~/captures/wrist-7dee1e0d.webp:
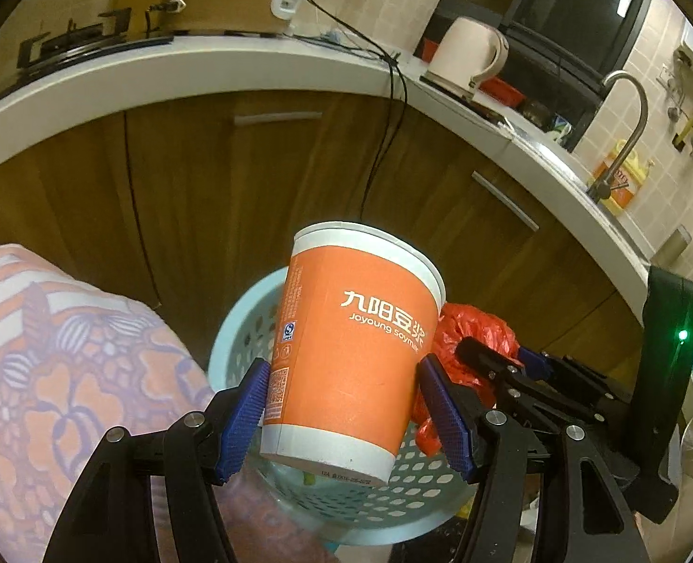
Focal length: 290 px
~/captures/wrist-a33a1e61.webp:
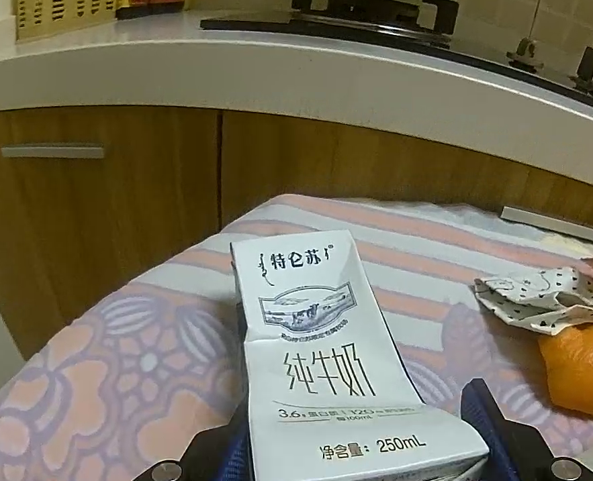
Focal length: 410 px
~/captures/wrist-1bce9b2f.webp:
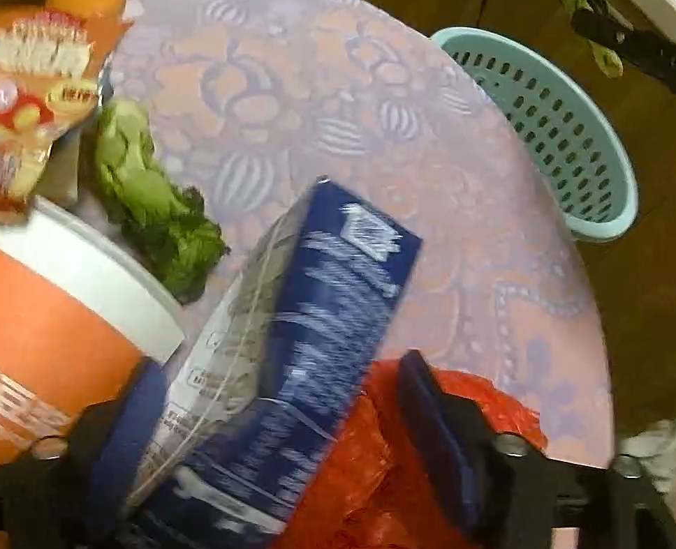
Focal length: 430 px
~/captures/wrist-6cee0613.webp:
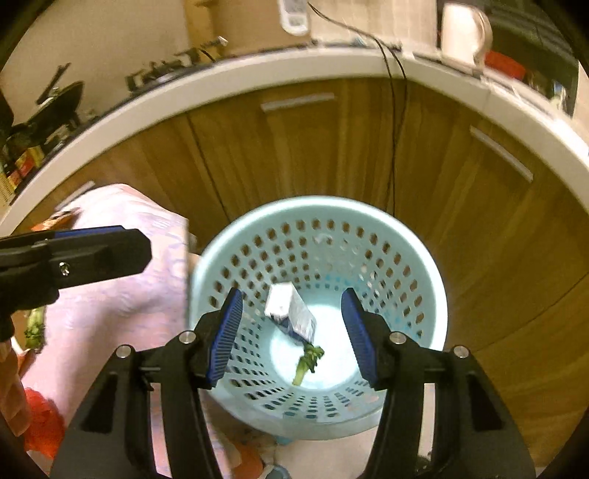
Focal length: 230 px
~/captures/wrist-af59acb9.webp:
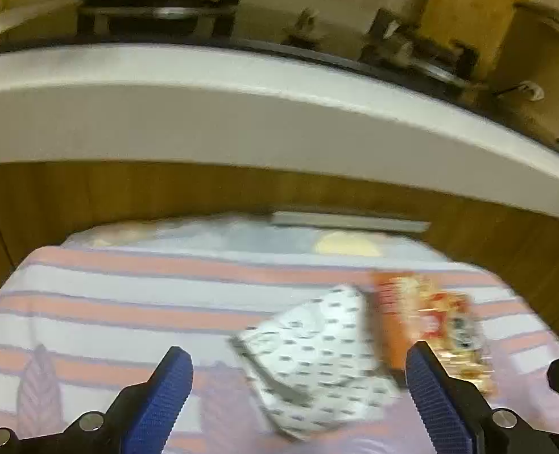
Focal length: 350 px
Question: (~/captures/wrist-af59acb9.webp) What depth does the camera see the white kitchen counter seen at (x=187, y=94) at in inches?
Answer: About 6.9 in.

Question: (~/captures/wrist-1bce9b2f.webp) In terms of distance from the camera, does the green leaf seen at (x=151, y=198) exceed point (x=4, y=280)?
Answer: yep

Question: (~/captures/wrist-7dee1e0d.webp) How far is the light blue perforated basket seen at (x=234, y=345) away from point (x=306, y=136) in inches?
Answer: Looks like 13.1 in.

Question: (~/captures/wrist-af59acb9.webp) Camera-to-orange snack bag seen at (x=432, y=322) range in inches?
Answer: Roughly 8.0 in.

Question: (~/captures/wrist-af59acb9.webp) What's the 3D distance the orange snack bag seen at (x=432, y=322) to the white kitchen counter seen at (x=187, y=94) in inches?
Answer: 7.9 in

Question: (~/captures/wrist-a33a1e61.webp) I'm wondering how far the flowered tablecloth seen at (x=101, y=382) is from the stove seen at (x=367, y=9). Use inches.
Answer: roughly 19.5 in

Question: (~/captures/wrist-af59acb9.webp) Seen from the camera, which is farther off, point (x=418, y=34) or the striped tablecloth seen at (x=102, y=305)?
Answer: Farther: point (x=418, y=34)

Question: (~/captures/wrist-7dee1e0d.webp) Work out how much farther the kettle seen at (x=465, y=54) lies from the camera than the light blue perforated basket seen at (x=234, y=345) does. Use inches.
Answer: Estimated 13.2 in.

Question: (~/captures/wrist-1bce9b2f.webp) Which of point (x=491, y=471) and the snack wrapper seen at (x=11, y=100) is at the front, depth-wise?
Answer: Point (x=491, y=471), by the look of it.

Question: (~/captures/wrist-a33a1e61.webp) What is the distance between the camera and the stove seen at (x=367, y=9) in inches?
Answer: The stove seen at (x=367, y=9) sits about 18.2 in away.

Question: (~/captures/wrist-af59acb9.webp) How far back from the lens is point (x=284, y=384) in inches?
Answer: It's roughly 6.2 in from the lens.

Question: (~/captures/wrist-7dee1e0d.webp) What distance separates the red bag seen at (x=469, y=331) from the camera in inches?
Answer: The camera is 7.3 in from the red bag seen at (x=469, y=331).

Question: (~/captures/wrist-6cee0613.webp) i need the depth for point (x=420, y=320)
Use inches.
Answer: The camera is 8.3 in from point (x=420, y=320).

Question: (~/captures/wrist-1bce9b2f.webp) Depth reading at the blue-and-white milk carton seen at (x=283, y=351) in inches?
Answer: Its depth is about 3.6 in.

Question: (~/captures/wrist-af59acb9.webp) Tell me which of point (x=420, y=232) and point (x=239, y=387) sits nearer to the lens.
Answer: Should be point (x=239, y=387).

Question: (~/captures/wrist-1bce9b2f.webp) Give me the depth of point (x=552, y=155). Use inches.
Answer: Roughly 19.3 in from the viewpoint.

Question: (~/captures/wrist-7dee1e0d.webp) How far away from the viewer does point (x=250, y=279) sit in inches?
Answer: Maybe 23.0 in.

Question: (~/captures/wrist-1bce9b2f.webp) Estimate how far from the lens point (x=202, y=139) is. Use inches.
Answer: The depth is 7.0 in.

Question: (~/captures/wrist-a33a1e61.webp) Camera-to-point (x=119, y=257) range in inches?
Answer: Approximately 15.5 in.

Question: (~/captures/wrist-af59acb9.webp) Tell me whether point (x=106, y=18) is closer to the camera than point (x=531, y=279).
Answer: yep

